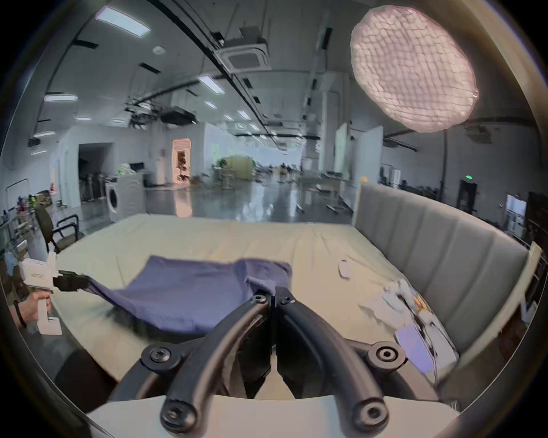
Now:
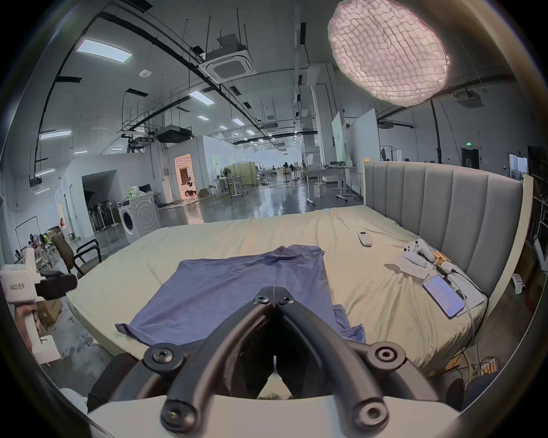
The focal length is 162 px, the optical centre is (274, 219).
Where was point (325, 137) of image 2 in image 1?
[327, 146]
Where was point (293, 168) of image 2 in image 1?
[290, 170]
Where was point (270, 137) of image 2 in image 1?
[273, 135]
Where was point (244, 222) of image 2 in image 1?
[224, 224]
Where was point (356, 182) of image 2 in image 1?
[349, 196]
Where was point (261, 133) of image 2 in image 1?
[265, 129]
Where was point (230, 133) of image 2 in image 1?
[234, 124]
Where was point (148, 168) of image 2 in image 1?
[145, 146]
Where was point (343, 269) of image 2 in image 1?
[312, 302]
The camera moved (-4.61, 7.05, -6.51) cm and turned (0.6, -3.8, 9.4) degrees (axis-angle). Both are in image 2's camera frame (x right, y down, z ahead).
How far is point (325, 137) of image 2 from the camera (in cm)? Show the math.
Same point in image 1: (327, 146)
Lens distortion: too large to triangulate
Depth ≈ 549.0 cm
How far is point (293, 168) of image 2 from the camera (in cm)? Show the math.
Same point in image 1: (290, 170)
Lens distortion: small
Corrected for the turn = (290, 170) rotated by (-0.6, 3.8, -9.4) degrees = (293, 169)
Parallax in y = 169 − 168 = 1 px, too small to triangulate
Depth ≈ 716.0 cm
